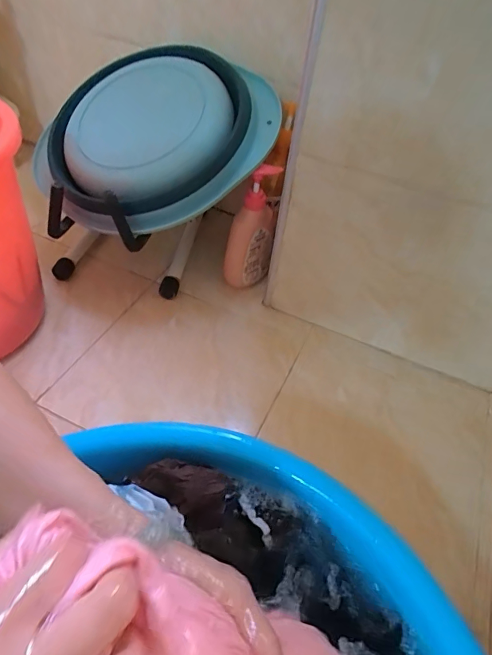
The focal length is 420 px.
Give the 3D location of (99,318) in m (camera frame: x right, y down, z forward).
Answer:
(-0.246, -0.015, 0.710)

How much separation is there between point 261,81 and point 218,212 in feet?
1.070

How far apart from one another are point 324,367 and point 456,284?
229 millimetres

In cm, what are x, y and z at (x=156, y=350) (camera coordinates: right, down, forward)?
(-14.2, 3.6, 67.3)

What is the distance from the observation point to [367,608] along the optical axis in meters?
0.340

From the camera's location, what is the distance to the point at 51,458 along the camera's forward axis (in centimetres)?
26.5

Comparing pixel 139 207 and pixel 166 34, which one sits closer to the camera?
pixel 139 207

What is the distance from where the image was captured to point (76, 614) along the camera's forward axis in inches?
6.78

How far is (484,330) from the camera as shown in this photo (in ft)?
2.017

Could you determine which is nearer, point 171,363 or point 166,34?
point 171,363

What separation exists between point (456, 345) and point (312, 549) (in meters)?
0.425

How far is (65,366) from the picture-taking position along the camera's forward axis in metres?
0.641

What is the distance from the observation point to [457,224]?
0.529m

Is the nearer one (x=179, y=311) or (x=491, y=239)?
(x=491, y=239)

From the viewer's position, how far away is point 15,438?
25.9cm

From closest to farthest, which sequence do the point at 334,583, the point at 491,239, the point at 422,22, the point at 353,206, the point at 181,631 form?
the point at 181,631 < the point at 334,583 < the point at 422,22 < the point at 491,239 < the point at 353,206

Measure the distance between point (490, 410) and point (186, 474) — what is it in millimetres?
526

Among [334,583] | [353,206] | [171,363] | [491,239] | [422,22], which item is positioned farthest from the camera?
[171,363]

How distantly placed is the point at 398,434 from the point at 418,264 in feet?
0.800

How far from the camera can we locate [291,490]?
37.9 centimetres

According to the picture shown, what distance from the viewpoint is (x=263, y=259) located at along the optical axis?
76.0cm

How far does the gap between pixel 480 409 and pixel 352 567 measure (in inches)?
16.48

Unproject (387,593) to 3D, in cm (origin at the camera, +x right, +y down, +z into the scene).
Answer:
(11.4, 21.4, 33.9)
